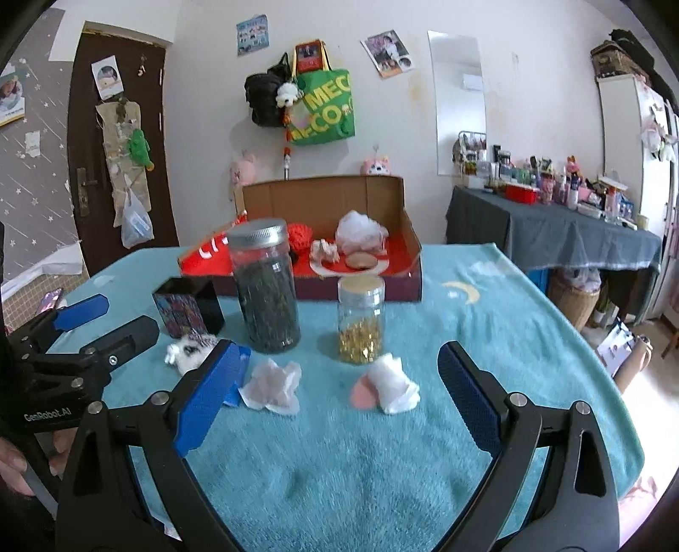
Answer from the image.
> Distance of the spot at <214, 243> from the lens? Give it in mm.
459 mm.
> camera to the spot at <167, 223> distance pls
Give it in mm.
1552 mm.
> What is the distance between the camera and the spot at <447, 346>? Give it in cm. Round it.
10 cm.
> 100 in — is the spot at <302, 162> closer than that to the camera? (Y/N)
Y.
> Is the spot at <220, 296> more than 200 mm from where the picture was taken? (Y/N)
Y.
